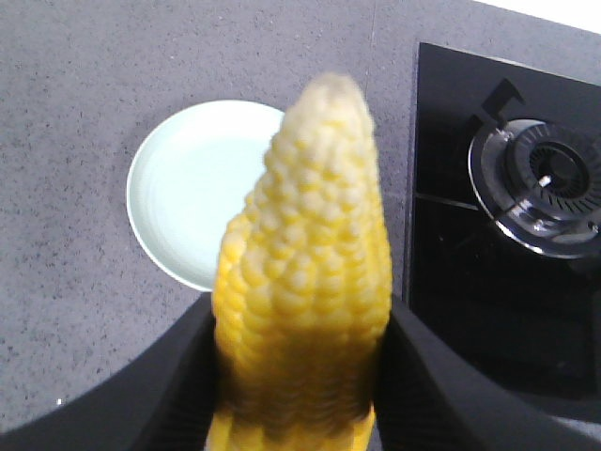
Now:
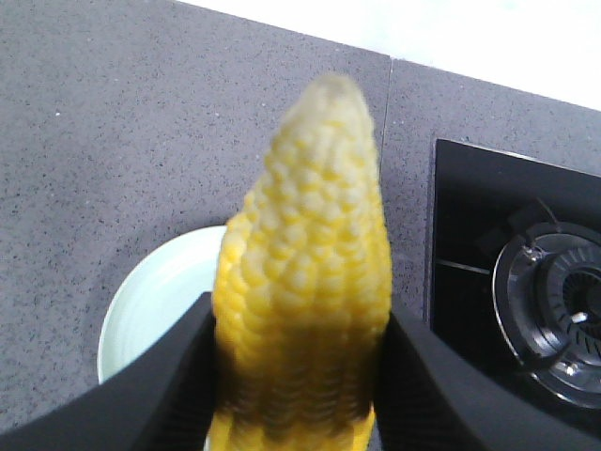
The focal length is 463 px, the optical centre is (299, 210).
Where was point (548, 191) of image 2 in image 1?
[520, 87]
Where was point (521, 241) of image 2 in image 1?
[494, 124]
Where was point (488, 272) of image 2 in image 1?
[465, 150]
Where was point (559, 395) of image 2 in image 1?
[527, 245]
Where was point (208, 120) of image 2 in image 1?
[212, 22]
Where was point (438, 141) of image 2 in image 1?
[420, 45]
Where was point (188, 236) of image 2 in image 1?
[199, 107]
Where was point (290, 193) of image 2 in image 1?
moved
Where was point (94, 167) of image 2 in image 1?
[113, 57]
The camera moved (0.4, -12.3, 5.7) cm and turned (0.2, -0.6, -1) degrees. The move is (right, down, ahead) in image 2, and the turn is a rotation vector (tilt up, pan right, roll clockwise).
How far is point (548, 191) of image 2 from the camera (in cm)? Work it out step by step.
In image 1: (520, 87)
Lens distortion: small
With the camera's turn undone = (520, 87) rotated by (-0.2, 0.6, 1) degrees = (528, 92)
Parallax in y = 92 − 191 = -99 px
Pixels from centre = 92 − 210 = -118 px
Depth = (focal length × move down − pixels from centre × move ahead) ÷ parallax = (463 × (-12.3) − (-118) × 5.7) ÷ (-99) = (-5694.9 − (-672.6)) ÷ (-99) = -5022.3 ÷ (-99) = 50.7 cm
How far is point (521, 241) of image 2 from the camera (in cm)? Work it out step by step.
In image 1: (494, 124)
Lens distortion: small
With the camera's turn undone = (494, 124) rotated by (-0.2, 0.6, 1) degrees = (501, 129)
Parallax in y = 129 − 241 = -112 px
Pixels from centre = 129 − 210 = -81 px
Depth = (focal length × move down − pixels from centre × move ahead) ÷ parallax = (463 × (-12.3) − (-81) × 5.7) ÷ (-112) = (-5694.9 − (-461.7)) ÷ (-112) = -5233.2 ÷ (-112) = 46.7 cm
